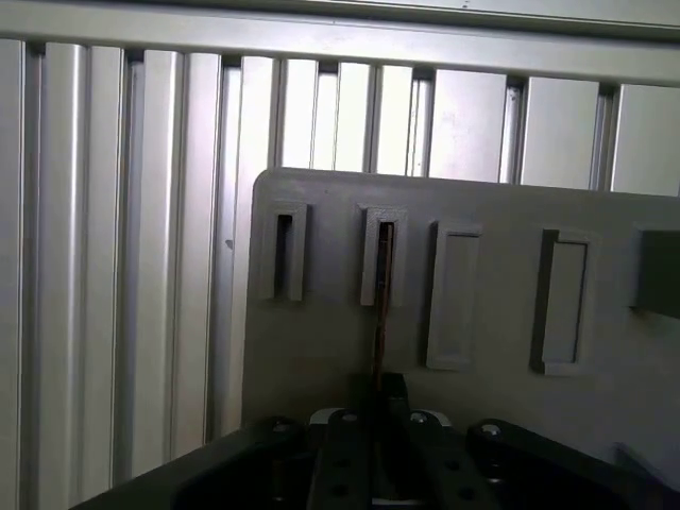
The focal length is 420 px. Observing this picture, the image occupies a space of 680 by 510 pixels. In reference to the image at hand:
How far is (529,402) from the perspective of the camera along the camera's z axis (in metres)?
0.175

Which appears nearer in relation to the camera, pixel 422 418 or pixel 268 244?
pixel 422 418

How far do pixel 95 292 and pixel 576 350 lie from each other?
0.199 m

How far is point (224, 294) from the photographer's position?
0.583 ft

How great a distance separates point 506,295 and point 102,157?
0.176 metres

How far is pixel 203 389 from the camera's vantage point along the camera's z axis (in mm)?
179

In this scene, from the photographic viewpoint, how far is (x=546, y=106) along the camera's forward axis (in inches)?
6.86

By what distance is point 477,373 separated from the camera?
0.174 m

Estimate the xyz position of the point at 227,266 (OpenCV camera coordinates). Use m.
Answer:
(-0.048, 0.003, 0.177)

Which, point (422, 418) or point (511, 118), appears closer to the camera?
point (422, 418)

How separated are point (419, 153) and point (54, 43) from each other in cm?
15.5

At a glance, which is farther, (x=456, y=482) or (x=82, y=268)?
(x=82, y=268)

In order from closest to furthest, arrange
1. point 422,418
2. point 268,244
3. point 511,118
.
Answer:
point 422,418, point 268,244, point 511,118

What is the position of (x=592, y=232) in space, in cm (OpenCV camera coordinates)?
(10.1, -1.1, 16.7)

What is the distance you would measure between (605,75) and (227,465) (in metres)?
0.200

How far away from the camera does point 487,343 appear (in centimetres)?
17.3

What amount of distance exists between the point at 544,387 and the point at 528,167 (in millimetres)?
92

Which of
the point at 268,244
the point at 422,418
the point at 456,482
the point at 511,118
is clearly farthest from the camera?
the point at 511,118

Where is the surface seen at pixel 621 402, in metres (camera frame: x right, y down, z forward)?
(0.119, 0.061, 0.176)

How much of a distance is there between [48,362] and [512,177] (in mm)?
213

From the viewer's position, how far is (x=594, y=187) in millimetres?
177

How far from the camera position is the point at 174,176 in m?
0.174

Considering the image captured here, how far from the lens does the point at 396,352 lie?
17.2cm
